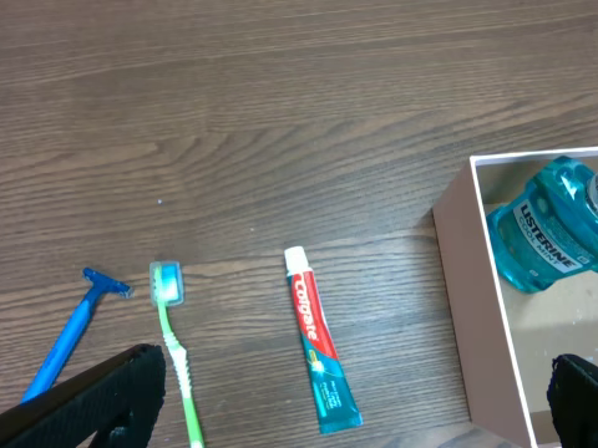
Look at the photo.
Q1. If the bottle located at <566, 232> and the toothpaste tube exchange spots in this image, where does the toothpaste tube sit relative to the bottle located at <566, 232>, right or left?
A1. right

Q2. Scanning the image from left to right, would you reach the bottle located at <566, 232> after or before the gripper?
A2. after

